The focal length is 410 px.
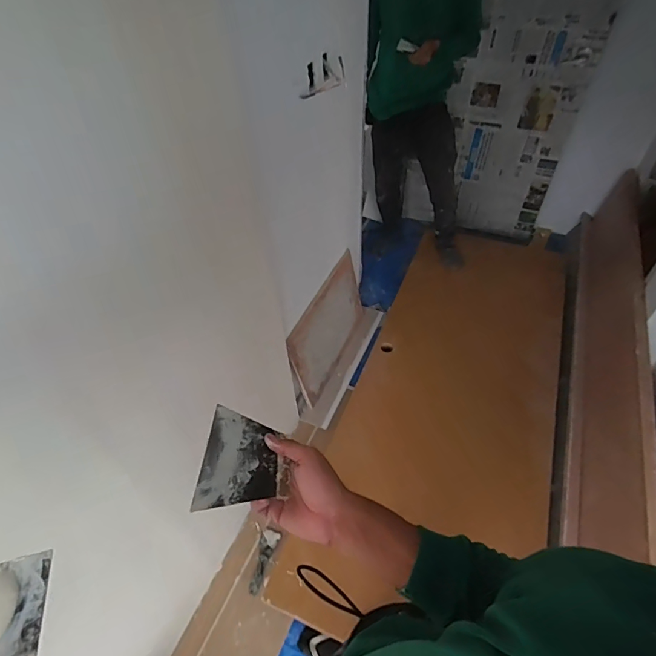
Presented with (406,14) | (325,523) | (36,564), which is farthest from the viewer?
(406,14)

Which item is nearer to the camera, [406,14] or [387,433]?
[387,433]

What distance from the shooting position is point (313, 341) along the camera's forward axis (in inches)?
67.39

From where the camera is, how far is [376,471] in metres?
1.46

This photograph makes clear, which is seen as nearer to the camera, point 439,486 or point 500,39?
point 439,486

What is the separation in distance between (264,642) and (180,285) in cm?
113.7

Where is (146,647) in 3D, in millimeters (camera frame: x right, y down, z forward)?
(-514, 907, 1171)

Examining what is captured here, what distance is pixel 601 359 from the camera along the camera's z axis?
4.926 ft

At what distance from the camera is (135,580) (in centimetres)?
117.8

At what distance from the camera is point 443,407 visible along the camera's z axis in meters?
1.54

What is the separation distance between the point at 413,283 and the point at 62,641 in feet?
6.18

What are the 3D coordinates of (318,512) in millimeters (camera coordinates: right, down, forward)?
(-11, 202, 451)

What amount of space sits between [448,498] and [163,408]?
38.28 inches

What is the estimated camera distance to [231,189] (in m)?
0.89

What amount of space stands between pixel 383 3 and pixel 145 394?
5.720ft

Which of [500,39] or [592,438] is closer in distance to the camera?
[592,438]

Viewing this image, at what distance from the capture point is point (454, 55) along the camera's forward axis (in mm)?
1685

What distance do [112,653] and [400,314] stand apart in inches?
66.08

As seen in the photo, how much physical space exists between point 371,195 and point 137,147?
2.01m

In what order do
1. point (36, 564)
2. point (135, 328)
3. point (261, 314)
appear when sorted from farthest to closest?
point (261, 314), point (135, 328), point (36, 564)

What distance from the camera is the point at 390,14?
65.83 inches

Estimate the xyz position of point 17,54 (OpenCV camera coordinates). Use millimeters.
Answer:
(-439, -387, 584)

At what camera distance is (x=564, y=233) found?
7.821 ft
